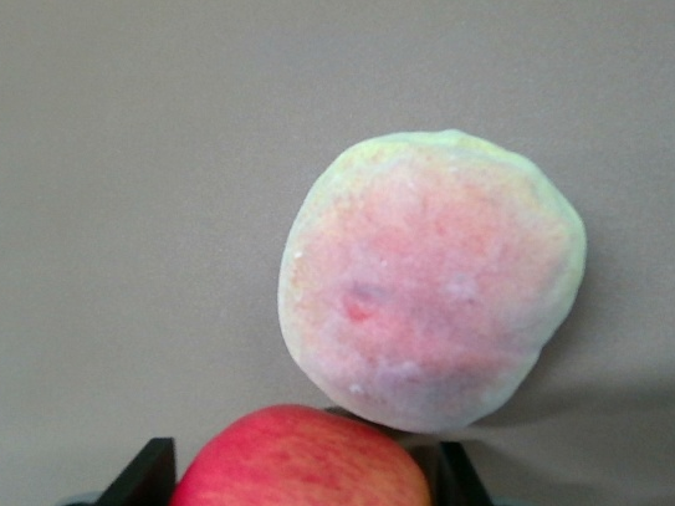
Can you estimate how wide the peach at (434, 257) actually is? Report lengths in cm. 6.2
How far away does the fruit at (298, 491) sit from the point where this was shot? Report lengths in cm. 11.5
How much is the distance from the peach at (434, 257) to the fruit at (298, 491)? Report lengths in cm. 6.5
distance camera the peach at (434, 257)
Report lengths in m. 0.096
